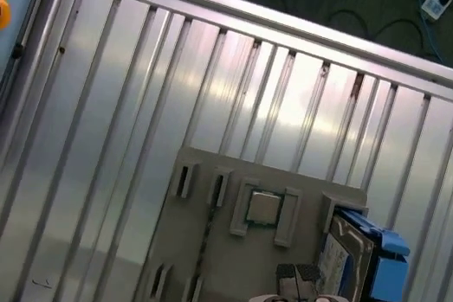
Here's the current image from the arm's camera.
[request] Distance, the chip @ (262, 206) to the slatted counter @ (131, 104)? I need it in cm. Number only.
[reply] 17.9
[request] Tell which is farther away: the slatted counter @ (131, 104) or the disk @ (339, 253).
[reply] slatted counter
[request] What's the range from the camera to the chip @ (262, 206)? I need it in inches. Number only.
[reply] 14.0
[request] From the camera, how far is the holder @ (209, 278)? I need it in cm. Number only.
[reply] 36.1
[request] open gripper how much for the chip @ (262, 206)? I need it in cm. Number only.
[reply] 3.2
